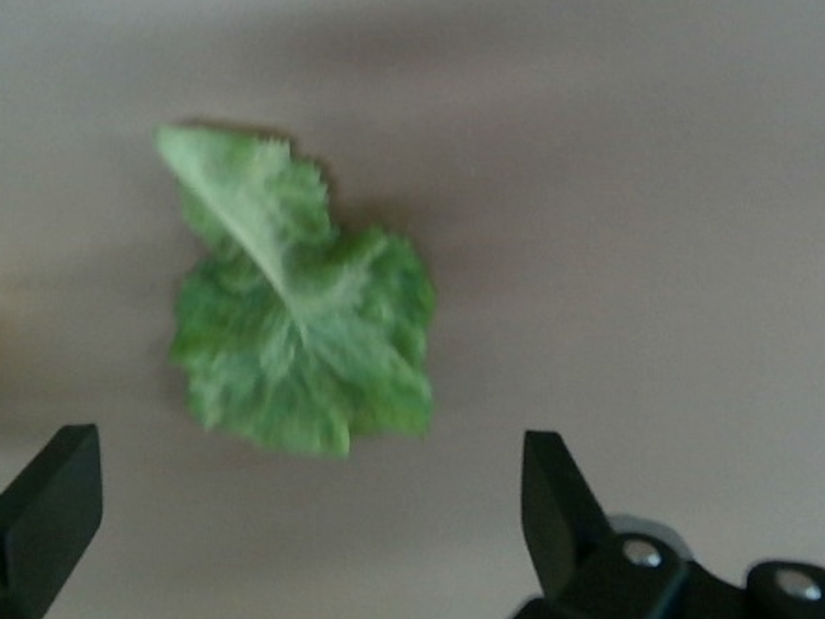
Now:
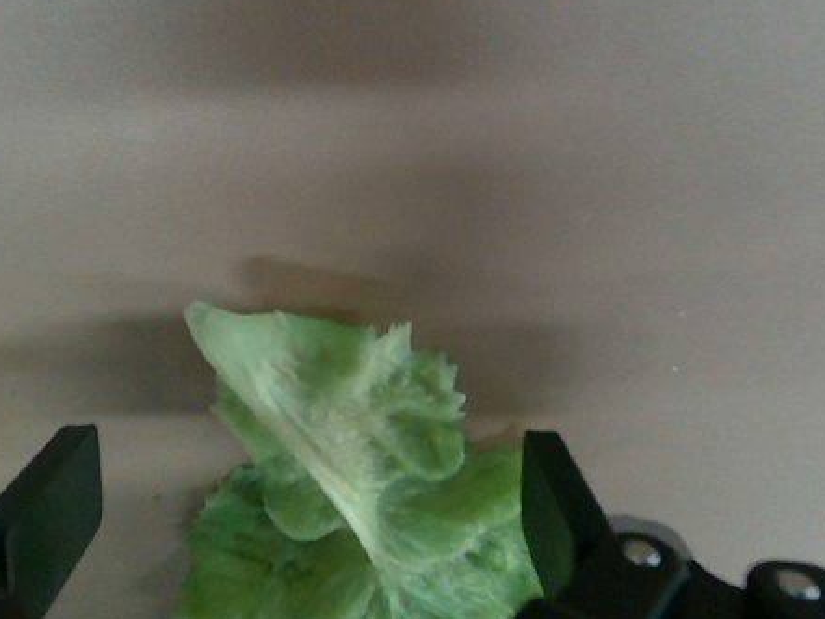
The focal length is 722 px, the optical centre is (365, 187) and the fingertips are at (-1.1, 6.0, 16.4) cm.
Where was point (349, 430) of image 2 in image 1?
[255, 208]
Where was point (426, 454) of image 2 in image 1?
[308, 225]
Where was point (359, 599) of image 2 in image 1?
[280, 330]
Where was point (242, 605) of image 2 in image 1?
[210, 345]
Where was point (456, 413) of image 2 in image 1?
[322, 197]
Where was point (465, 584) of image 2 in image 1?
[352, 324]
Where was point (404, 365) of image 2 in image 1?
[286, 166]
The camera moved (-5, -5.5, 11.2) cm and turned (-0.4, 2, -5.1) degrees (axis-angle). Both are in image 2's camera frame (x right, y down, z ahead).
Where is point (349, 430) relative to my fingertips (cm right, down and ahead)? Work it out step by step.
In image 1: (255, 208)
Lens distortion: small
Corrected for the turn = (255, 208) rotated by (0.4, -2, 5.1) degrees = (228, 192)
Shift in y = 192 - 430 = -238 px
Pixels from centre = 192 - 187 = 5 px
Depth = (focal length * move down - pixels from centre * move ahead) / shift = (722 * (-5.5) - 5 * 11.2) / (-238) = (-3971 - 56) / (-238) = -4027 / (-238) = 16.9 cm
Right of the camera = (x - centre x) * depth / focal length = (349 - 365) * 16.9 / 722 = -0.4 cm
Down from the camera = (y - centre y) * depth / focal length = (430 - 187) * 16.9 / 722 = 5.7 cm
From the fingertips = (right, down, depth) - fingertips = (-0.4, 5.7, 16.9) - (-1.1, 6.0, 16.4) = (0.7, -0.3, 0.5) cm
If I closed now, would that point be between the fingertips? maybe
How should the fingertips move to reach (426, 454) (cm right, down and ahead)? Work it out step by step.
In image 1: (308, 225)
Lens distortion: small
Corrected for the turn = (308, 225) rotated by (0.4, -2, 5.1) degrees = (280, 214)
Shift in y = 214 - 454 = -240 px
Pixels from centre = 214 - 187 = 27 px
Depth = (focal length * move down - pixels from centre * move ahead) / shift = (722 * (-5.5) - 27 * 11.2) / (-240) = (-3971 - 302.4) / (-240) = -4273.4 / (-240) = 17.8 cm
Right of the camera = (x - centre x) * depth / focal length = (426 - 365) * 17.8 / 722 = 1.5 cm
Down from the camera = (y - centre y) * depth / focal length = (454 - 187) * 17.8 / 722 = 6.6 cm
From the fingertips = (right, down, depth) - fingertips = (1.5, 6.6, 17.8) - (-1.1, 6.0, 16.4) = (2.6, 0.6, 1.4) cm
If I closed now, would that point be between the fingertips? maybe
